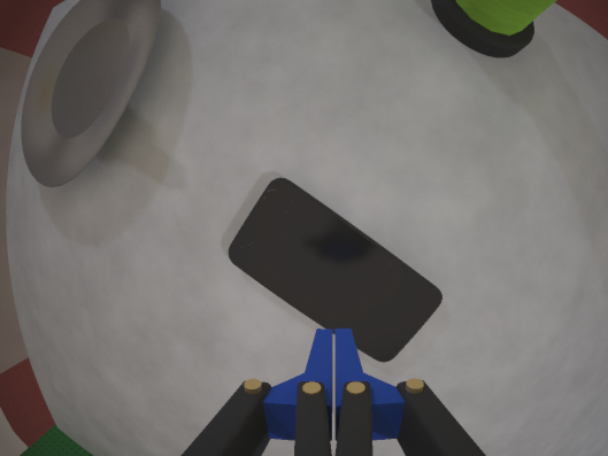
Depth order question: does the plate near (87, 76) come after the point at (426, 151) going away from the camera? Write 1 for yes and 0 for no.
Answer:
1
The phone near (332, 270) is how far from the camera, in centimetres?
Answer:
18.1 cm, roughly.
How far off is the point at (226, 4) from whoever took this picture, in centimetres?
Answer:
The point at (226, 4) sits about 17.9 cm away.
